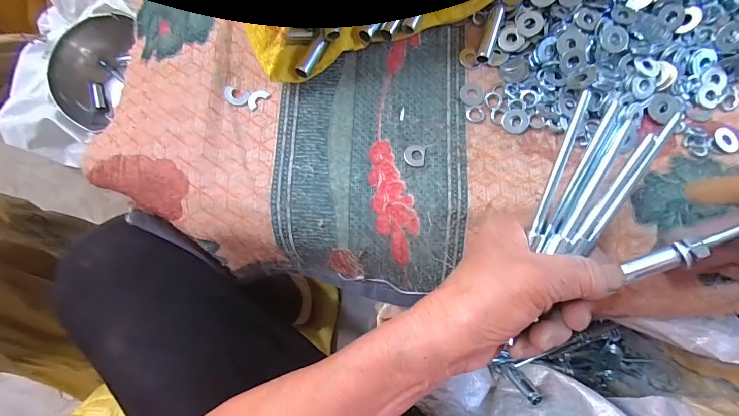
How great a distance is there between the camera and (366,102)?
0.268 m

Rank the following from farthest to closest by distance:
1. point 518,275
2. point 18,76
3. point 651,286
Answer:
point 18,76
point 651,286
point 518,275

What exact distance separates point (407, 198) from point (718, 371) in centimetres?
31.5

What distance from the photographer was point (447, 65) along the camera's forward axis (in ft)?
0.898

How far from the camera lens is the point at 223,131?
10.28 inches

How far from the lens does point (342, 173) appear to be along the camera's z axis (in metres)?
0.256

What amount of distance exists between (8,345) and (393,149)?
1.475 ft

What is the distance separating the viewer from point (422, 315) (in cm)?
20.2

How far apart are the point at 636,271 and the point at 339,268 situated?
195 millimetres

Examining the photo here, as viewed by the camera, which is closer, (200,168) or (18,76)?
(200,168)

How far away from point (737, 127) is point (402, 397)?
0.305 meters

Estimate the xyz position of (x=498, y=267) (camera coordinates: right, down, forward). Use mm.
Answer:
(70, 32, 192)

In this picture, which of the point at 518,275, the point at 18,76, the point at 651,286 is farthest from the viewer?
the point at 18,76

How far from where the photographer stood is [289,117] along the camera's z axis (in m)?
0.265

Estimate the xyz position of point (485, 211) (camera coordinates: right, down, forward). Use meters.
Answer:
(0.081, 0.002, 0.247)

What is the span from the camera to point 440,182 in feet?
0.829

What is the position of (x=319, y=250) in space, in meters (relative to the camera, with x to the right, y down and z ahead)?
(-0.038, 0.032, 0.267)

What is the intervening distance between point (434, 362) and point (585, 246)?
0.372 feet

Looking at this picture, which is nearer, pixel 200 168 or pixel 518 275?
pixel 518 275

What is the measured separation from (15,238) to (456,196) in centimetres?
45.7

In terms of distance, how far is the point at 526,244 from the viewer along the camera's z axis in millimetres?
207

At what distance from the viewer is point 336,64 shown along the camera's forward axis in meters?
0.272
